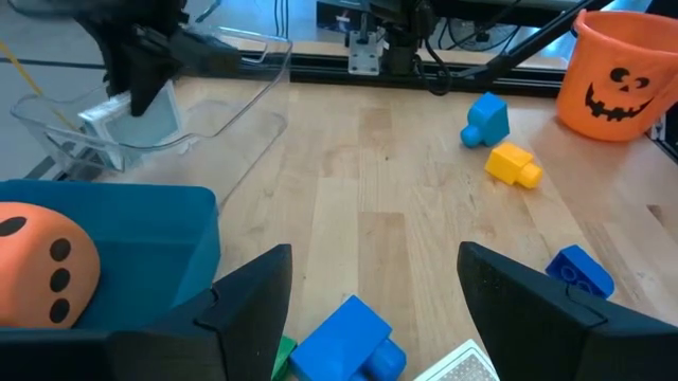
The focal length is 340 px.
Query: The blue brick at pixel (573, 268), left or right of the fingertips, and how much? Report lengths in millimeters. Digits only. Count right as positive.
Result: 186
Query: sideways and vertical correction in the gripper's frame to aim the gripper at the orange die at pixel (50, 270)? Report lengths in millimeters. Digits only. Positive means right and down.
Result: [-210, 73]
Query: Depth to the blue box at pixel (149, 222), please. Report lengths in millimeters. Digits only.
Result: 306
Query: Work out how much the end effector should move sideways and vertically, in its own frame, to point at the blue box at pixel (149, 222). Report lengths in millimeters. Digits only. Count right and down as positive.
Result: [-183, 73]
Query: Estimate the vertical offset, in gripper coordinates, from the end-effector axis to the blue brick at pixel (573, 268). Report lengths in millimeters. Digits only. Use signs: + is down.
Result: 102
